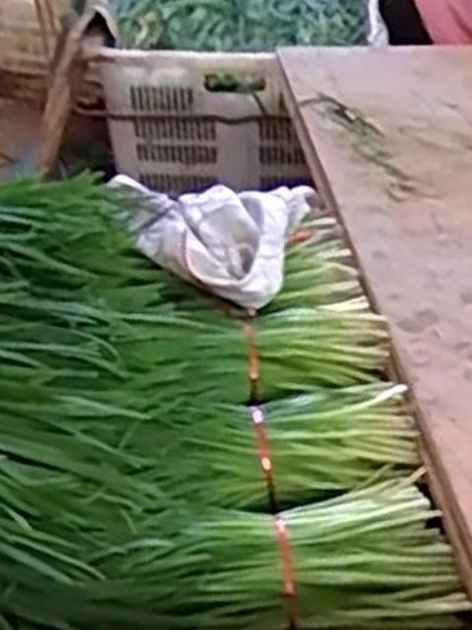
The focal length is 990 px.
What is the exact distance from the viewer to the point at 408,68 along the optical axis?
1.364 m

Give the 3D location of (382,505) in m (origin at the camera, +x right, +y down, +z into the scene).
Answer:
(0.100, 0.130, 0.665)

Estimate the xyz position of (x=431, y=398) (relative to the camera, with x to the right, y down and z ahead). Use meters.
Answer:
(0.147, 0.063, 0.734)

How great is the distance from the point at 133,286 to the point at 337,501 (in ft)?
0.883

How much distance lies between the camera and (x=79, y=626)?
0.613m

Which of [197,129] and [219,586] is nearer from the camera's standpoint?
[219,586]

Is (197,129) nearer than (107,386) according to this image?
No

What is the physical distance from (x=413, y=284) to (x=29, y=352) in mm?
348

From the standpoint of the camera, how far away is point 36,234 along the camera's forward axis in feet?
2.728

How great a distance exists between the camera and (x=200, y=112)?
153.5cm

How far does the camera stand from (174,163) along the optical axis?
1607 millimetres

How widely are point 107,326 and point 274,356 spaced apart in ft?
0.452

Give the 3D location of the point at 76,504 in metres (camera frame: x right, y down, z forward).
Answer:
(-0.101, 0.121, 0.645)

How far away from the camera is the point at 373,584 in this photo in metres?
0.635

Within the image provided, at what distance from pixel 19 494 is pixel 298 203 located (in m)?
0.475

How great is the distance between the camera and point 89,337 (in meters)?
0.759

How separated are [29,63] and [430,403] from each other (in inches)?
65.56

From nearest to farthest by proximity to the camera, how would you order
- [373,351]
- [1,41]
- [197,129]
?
[373,351]
[197,129]
[1,41]

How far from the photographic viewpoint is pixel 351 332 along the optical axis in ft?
2.676

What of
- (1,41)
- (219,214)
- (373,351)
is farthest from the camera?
(1,41)

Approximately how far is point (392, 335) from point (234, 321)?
134 mm

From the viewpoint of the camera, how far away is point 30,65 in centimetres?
217.1
